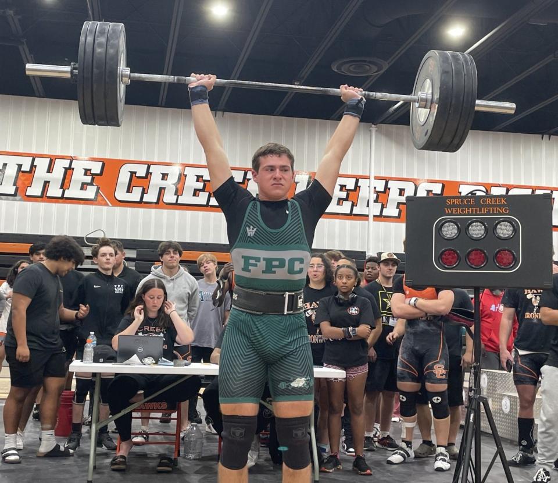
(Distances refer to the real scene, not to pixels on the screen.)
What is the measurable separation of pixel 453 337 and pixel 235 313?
2.79 m

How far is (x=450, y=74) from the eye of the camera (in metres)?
3.30

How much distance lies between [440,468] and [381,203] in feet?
22.7

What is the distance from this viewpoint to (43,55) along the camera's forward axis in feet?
27.7

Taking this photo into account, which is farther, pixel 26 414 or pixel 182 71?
pixel 182 71

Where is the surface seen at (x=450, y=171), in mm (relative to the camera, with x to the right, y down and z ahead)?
(2994, -1225, 10883)

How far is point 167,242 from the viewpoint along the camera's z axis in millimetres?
5309

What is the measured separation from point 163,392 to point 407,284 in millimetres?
1838

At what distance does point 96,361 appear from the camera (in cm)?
395

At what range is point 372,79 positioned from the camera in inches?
353

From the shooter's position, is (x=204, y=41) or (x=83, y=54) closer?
(x=83, y=54)

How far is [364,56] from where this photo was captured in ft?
26.7

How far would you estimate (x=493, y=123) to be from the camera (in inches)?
426

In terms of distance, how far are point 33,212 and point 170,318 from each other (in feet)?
20.2

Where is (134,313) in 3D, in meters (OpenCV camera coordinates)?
(-1.01, 0.50, 4.34)

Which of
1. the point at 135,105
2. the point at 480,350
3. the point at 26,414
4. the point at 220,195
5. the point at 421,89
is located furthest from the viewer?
the point at 135,105

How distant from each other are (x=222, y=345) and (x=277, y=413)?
0.33 m

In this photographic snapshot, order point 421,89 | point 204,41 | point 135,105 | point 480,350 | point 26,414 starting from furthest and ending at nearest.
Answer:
1. point 135,105
2. point 204,41
3. point 26,414
4. point 421,89
5. point 480,350

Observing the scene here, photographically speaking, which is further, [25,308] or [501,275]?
[25,308]

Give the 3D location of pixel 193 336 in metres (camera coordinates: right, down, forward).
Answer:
(-0.62, 0.69, 4.52)

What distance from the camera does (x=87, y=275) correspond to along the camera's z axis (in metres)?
5.00

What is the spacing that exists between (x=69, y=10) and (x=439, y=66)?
5749 mm

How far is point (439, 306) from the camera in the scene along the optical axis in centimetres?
424
